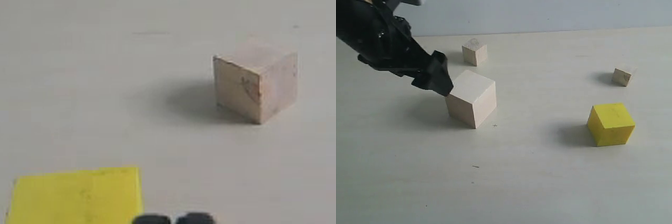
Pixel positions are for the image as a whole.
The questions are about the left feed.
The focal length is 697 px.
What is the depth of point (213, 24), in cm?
58.0
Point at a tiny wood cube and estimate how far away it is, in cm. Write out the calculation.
Pixel: (257, 81)
Edge pixels: (214, 85), (296, 85)
Size in the image = 296 - 214 = 82 px
Actual size: about 5.5 cm
Distance = focal length * actual size / size in the image = 697 * 5.5 / 82 = 46.8 cm
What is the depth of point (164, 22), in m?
0.590
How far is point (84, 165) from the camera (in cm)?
43.7
